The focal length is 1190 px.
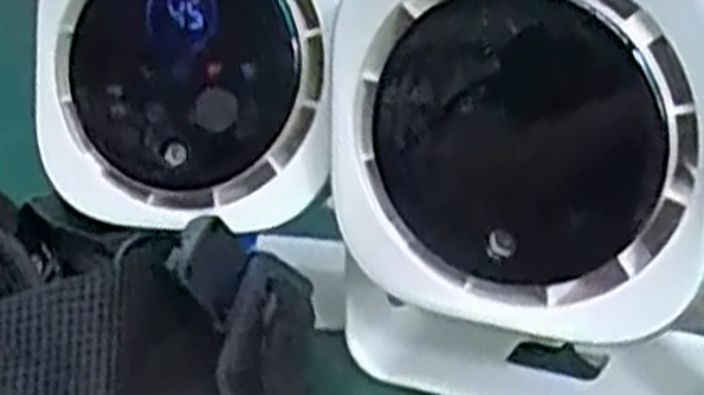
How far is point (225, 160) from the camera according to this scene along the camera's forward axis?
516 mm

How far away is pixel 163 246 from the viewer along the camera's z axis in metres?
0.475

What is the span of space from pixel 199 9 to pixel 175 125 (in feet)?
0.168

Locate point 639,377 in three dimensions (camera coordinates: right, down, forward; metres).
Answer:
(0.117, 0.074, 0.499)

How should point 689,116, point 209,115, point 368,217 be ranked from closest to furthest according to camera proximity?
point 689,116, point 368,217, point 209,115

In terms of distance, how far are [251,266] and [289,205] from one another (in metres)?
0.038

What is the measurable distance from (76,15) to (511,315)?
0.271m

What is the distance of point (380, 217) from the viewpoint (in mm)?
463

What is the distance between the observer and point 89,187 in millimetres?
514

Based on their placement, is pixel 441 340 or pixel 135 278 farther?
pixel 441 340

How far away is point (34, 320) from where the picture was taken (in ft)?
1.444

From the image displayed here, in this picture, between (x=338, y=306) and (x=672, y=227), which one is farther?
(x=338, y=306)

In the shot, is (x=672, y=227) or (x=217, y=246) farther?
(x=217, y=246)

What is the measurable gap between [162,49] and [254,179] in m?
0.073

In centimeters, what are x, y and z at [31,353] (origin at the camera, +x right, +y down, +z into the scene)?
(-12.3, 6.0, 44.5)

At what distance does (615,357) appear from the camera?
50.8cm

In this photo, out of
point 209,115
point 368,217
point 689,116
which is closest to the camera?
point 689,116

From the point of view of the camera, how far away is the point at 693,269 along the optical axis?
1.346 ft

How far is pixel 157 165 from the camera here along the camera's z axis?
0.518 metres

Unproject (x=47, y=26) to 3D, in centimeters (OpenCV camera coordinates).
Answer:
(-16.2, -9.2, 62.2)

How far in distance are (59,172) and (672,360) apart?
0.275 m

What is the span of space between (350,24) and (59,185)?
15.4 centimetres

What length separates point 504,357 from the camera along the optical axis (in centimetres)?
51.7
